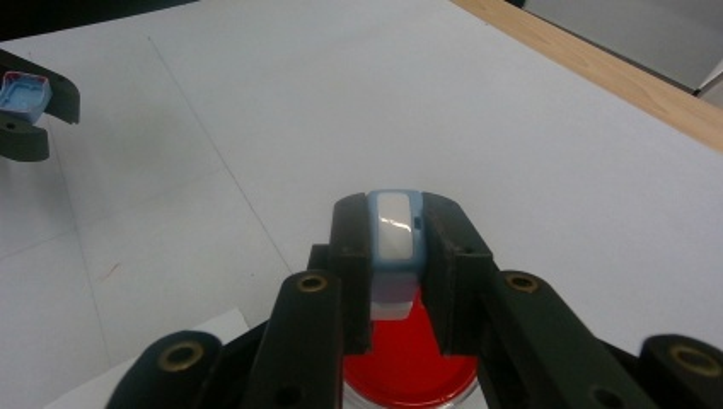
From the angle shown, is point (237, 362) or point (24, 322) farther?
point (24, 322)

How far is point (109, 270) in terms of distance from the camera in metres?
0.20

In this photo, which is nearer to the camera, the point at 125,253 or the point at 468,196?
the point at 125,253

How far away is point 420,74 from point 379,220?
0.26 meters

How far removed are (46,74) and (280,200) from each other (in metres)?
0.13

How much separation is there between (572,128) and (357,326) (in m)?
0.27

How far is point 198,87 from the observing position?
0.974 ft

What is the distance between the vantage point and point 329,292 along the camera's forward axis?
69 millimetres

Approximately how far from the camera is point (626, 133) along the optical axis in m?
0.28

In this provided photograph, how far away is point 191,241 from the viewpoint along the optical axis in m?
0.21

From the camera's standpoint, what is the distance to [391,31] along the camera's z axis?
360 millimetres

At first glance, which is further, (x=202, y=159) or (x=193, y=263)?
(x=202, y=159)

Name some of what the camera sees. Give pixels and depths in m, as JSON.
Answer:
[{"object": "red dish", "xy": [408, 358], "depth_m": 0.160}]

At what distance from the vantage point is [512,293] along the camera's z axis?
0.223ft

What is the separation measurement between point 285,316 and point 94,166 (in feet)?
0.81

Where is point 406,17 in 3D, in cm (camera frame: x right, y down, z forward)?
(4.8, -19.2, 37.7)

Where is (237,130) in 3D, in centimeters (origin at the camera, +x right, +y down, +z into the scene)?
(-8.8, -5.4, 26.8)

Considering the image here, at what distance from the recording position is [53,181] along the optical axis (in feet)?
0.77
